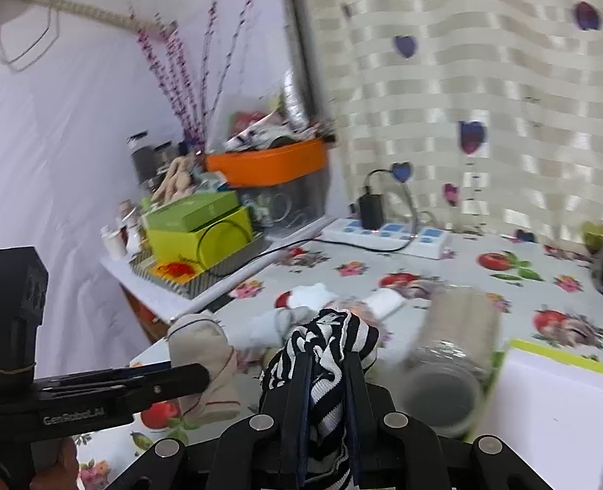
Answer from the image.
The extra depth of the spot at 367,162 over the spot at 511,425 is 48.1cm.
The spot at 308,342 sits 12.1cm from the camera.
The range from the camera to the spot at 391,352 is 32.8cm.
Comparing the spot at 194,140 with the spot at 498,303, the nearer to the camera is the spot at 498,303.
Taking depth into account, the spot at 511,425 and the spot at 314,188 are 68.6cm apart.
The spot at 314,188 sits 78.7cm from the camera.
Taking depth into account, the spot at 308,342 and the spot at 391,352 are 24.5cm apart.
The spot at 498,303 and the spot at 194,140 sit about 89.2cm from each other.
